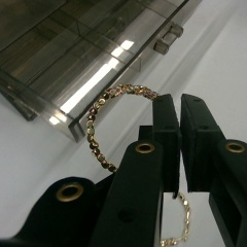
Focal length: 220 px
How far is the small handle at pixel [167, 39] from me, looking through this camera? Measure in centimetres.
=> about 19.0 cm
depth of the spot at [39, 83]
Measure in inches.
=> about 8.0 in
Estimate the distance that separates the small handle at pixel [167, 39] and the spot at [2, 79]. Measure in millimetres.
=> about 130 mm
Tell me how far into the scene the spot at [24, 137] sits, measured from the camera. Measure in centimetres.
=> about 21.4 cm
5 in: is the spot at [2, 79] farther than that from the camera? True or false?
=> true
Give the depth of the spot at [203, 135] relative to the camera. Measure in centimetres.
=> about 7.9 cm
